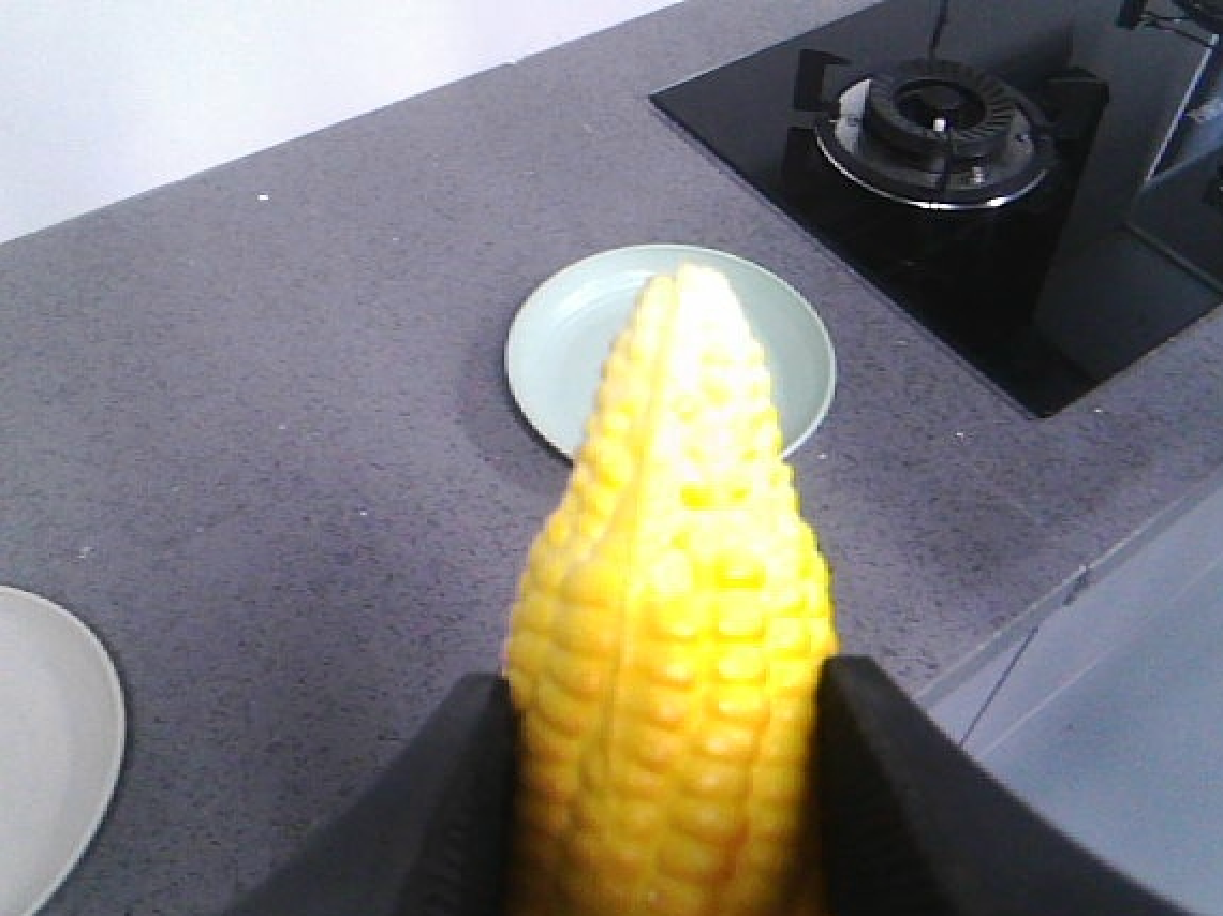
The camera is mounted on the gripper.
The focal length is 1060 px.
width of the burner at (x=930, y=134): 17 centimeters
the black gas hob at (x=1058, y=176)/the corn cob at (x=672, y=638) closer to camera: the corn cob
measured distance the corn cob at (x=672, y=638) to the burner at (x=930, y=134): 74 centimeters
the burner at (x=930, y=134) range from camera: 77 centimeters
